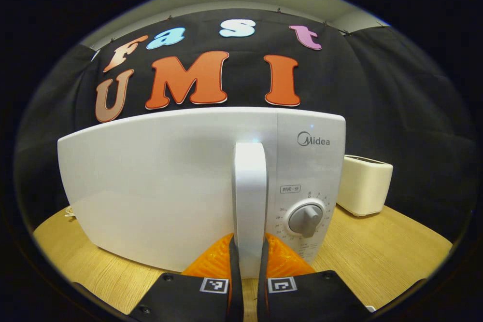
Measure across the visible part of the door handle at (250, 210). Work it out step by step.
Physical size ≈ 2.3 cm
Opposite edges: (233, 210), (265, 210)
Size in pixels = 265 - 233 = 32 px
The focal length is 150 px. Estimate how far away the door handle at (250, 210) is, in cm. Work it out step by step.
Depth = focal length * physical size / size in pixels = 150 * 2.3 / 32 = 10.8 cm
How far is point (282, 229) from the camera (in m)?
0.142
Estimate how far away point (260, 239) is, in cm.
11.2
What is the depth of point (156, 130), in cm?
11.4
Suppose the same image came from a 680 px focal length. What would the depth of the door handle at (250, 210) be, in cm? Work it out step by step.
Depth = focal length * physical size / size in pixels = 680 * 2.3 / 32 = 48.9 cm
